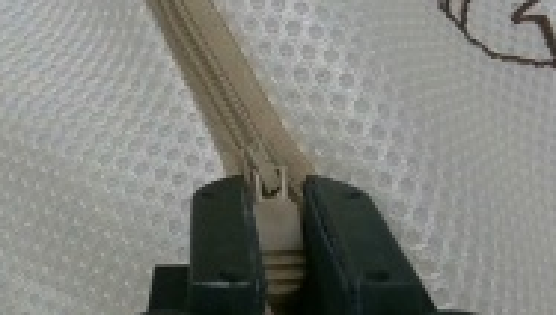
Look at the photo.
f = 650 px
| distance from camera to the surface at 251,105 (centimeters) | 10.6 |
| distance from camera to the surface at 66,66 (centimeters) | 13.2 |
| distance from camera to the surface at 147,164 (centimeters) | 11.1 |
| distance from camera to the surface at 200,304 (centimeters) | 7.3 |
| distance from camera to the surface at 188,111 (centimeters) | 11.3 |
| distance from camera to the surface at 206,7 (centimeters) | 11.7 |
